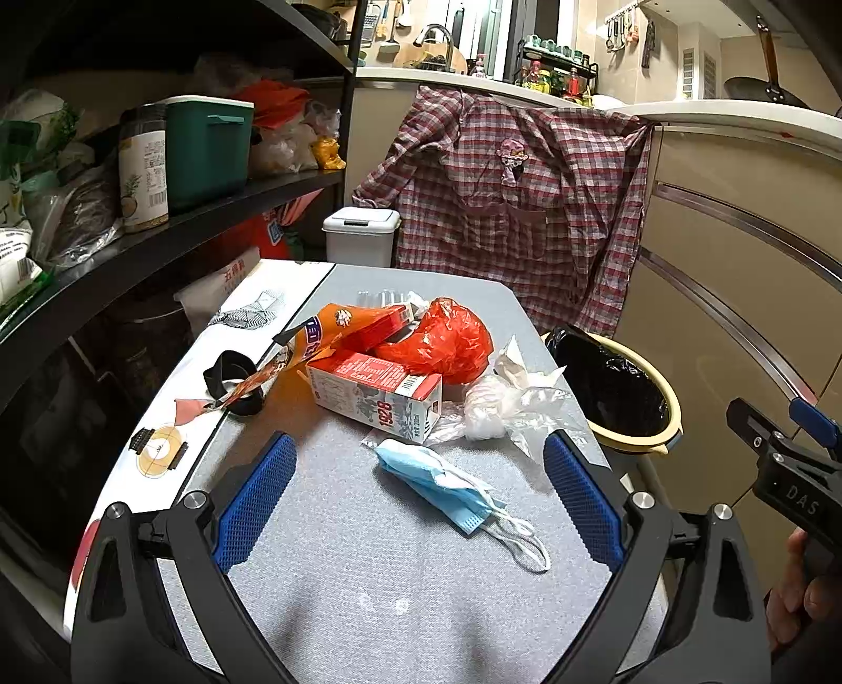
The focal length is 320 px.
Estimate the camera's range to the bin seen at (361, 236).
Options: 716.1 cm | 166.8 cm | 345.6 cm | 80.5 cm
80.5 cm
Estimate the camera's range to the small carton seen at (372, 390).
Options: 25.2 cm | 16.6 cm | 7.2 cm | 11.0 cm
25.2 cm
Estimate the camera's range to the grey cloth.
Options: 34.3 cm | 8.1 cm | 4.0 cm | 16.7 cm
16.7 cm
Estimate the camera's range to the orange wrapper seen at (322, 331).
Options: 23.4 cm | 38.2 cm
23.4 cm
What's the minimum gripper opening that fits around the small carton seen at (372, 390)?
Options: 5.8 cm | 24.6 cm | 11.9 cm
5.8 cm
